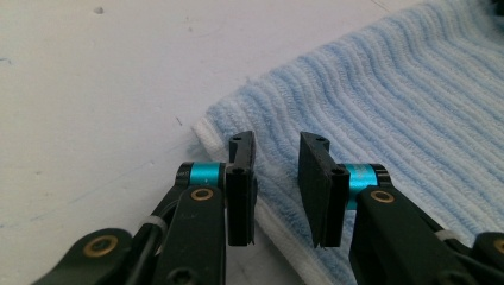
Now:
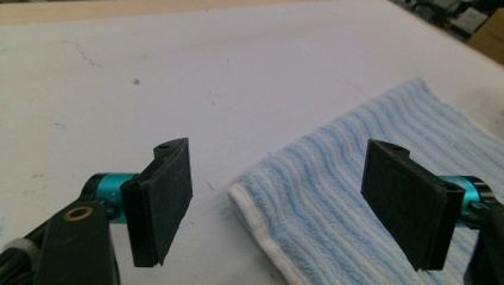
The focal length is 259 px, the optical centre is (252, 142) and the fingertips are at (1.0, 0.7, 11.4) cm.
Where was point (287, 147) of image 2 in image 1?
[272, 70]
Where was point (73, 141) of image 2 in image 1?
[21, 77]
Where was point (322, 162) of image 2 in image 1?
[319, 86]
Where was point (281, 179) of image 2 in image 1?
[258, 109]
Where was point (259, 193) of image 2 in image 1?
[229, 130]
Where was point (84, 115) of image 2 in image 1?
[36, 49]
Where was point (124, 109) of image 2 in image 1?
[83, 41]
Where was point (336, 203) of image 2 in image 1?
[336, 137]
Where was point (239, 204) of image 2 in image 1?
[204, 144]
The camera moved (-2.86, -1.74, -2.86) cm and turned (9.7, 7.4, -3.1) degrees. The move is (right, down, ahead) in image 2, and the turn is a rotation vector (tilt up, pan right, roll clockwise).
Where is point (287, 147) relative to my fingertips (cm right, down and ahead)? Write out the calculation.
In image 1: (272, 70)
Lens distortion: small
With the camera's turn undone = (272, 70) rotated by (-9.7, -7.4, 3.1) degrees = (241, 116)
Parallax in x = 241 - 287 = -46 px
Pixels from centre = 241 - 252 = -11 px
Depth = (focal length * move right - pixels from centre * move ahead) / parallax = (259 * (-2.86) - (-11) * (-2.86)) / (-46) = (-740.74 - 31.46) / (-46) = -772.2 / (-46) = 16.8 cm
Right of the camera = (x - centre x) * depth / focal length = (287 - 252) * 16.8 / 259 = 2.3 cm
Down from the camera = (y - centre y) * depth / focal length = (147 - 142) * 16.8 / 259 = 0.3 cm
From the fingertips = (right, down, depth) - fingertips = (2.3, 0.3, 16.8) - (1.0, 0.7, 11.4) = (1.3, -0.4, 5.4) cm
Between the fingers? no
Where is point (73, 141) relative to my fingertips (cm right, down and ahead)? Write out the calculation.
In image 1: (21, 77)
Lens distortion: small
With the camera's turn undone = (21, 77) rotated by (-9.7, -7.4, 3.1) degrees = (-34, 102)
Parallax in x = -34 - 73 = -107 px
Pixels from centre = -34 - 252 = -286 px
Depth = (focal length * move right - pixels from centre * move ahead) / parallax = (259 * (-2.86) - (-286) * (-2.86)) / (-107) = (-740.74 - 817.96) / (-107) = -1558.7 / (-107) = 14.6 cm
Right of the camera = (x - centre x) * depth / focal length = (73 - 252) * 14.6 / 259 = -10.1 cm
Down from the camera = (y - centre y) * depth / focal length = (141 - 142) * 14.6 / 259 = -0.1 cm
From the fingertips = (right, down, depth) - fingertips = (-10.1, -0.1, 14.6) - (1.0, 0.7, 11.4) = (-11.1, -0.8, 3.2) cm
Between the fingers? no
